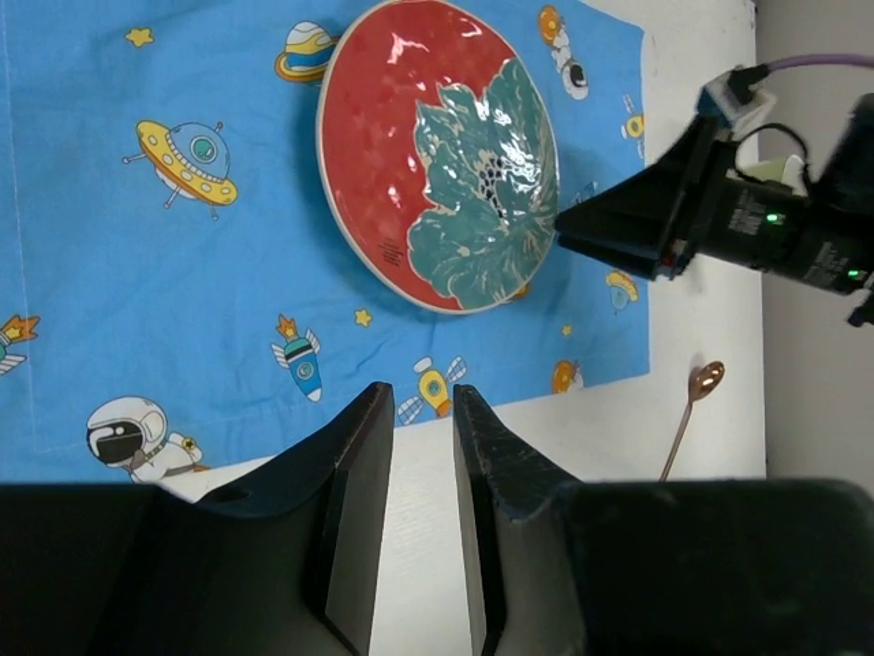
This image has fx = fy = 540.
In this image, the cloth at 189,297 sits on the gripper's left.
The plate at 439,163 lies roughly 271 millimeters from the fingertips.
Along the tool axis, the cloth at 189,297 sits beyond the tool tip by 116 millimeters.
